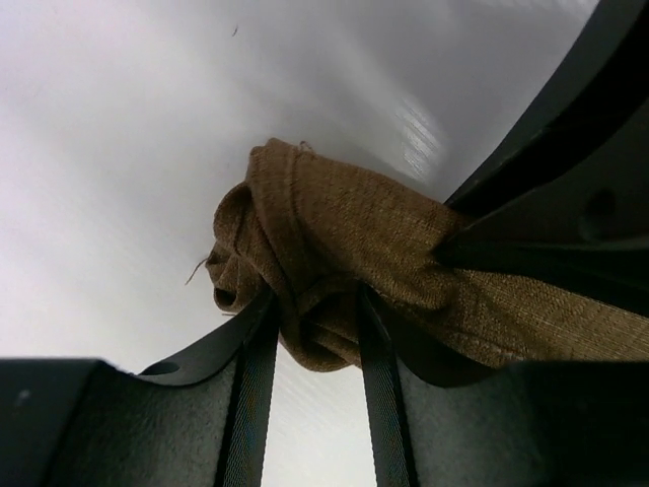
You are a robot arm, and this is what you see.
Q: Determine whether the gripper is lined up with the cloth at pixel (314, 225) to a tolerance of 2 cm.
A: no
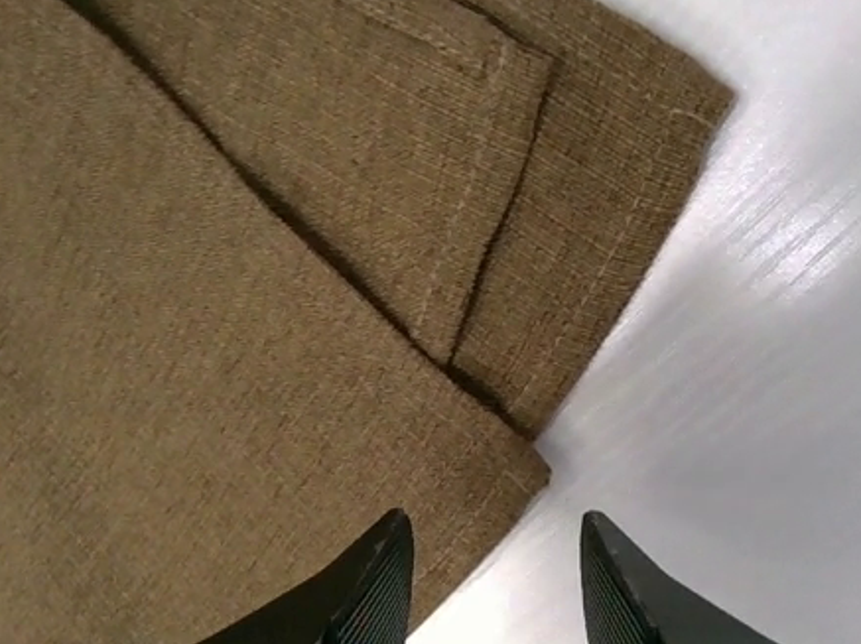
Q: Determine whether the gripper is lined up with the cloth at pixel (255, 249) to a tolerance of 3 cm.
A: no
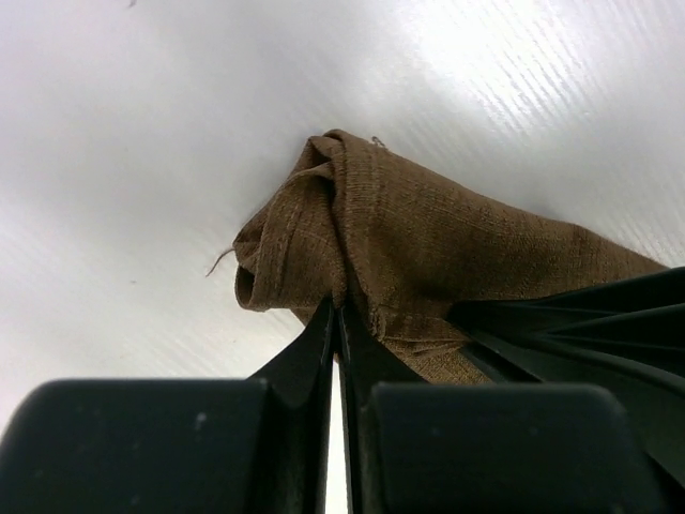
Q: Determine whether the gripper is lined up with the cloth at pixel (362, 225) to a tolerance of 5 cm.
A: yes
